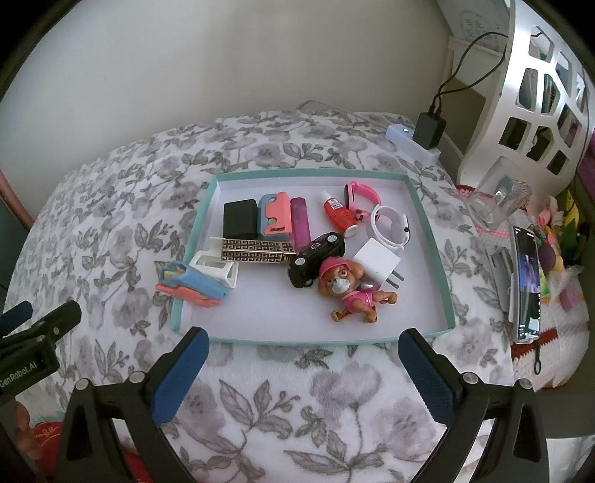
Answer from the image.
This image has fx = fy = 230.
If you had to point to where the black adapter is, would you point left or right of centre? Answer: right
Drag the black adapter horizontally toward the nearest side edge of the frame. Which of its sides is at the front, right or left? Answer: right
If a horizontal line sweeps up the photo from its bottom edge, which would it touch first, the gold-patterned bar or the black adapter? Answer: the gold-patterned bar
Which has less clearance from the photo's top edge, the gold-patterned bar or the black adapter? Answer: the black adapter
